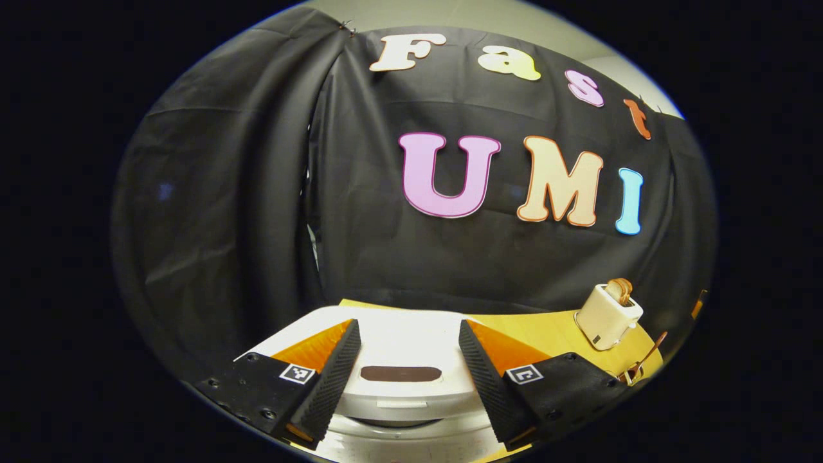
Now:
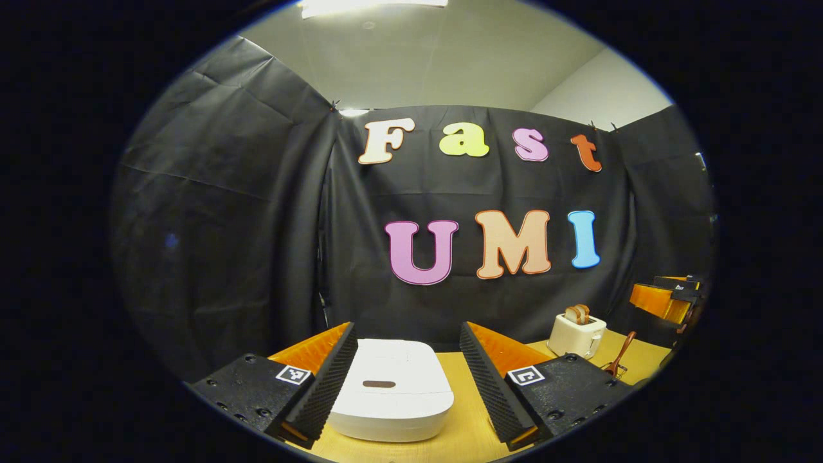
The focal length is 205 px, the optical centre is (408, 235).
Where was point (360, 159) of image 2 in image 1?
[372, 67]
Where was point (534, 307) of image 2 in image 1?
[568, 266]
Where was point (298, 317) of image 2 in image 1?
[278, 265]
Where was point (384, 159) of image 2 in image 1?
[405, 67]
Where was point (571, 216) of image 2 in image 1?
[622, 172]
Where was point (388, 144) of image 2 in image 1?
[411, 53]
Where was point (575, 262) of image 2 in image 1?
[618, 225]
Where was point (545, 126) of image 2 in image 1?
[598, 79]
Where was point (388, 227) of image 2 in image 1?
[404, 139]
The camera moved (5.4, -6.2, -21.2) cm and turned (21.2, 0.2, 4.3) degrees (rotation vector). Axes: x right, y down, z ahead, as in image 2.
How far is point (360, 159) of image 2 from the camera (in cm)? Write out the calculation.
Same point in image 1: (372, 67)
Lens distortion: too large to triangulate
Estimated depth ≈ 96.0 cm
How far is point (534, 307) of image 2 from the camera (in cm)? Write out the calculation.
Same point in image 1: (568, 266)
Lens distortion: too large to triangulate
Estimated depth ≈ 69.9 cm
